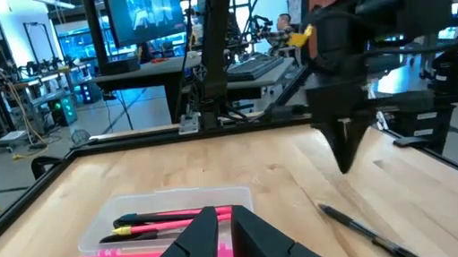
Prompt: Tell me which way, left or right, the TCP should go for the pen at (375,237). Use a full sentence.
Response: For alignment with the pen at (375,237), the direction of travel is right.

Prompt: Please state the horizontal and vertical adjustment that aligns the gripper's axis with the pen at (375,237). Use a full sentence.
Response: The alignment correction needed for the pen at (375,237) in the gripper's frame is 19.6 centimeters right and 13.5 centimeters down.

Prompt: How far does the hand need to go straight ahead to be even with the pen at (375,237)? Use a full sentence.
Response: Along where the gripper points, the separation between its tips and the pen at (375,237) is 18.3 centimeters.

